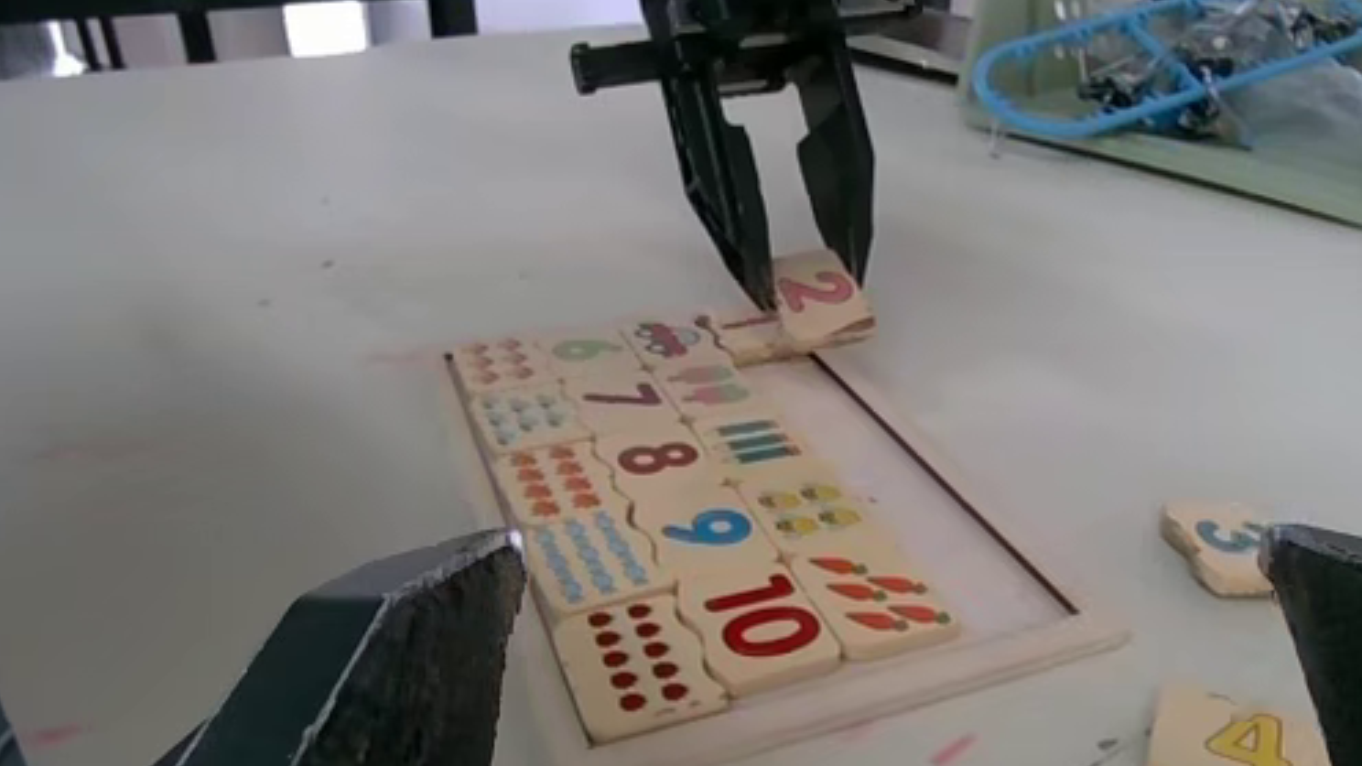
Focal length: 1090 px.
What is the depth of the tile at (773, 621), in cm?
24.0
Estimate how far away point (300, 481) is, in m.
0.28
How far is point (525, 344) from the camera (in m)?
0.35
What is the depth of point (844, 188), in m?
0.35
